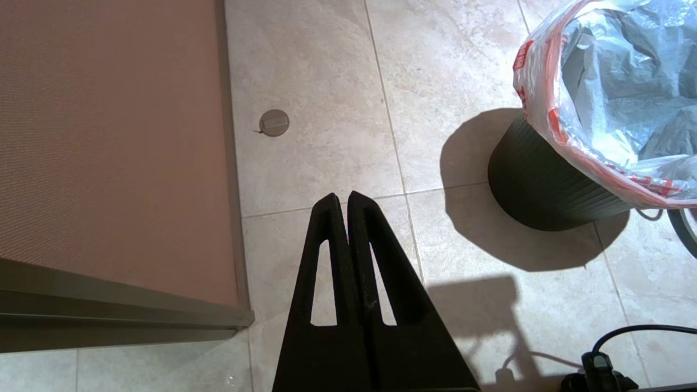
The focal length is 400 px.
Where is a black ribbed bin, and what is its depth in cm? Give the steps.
Pixel: (539, 188)
Opposite edges: (495, 148), (585, 224)
Apparent size = sqrt((585 - 495)^2 + (224 - 148)^2) = 118 px
Real size: about 18.1 cm
Depth = focal length * real size / apparent size = 400 * 18.1 / 118 = 61.4 cm
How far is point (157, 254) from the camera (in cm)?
34.4
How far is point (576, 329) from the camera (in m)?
0.629
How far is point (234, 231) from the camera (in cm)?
65.4
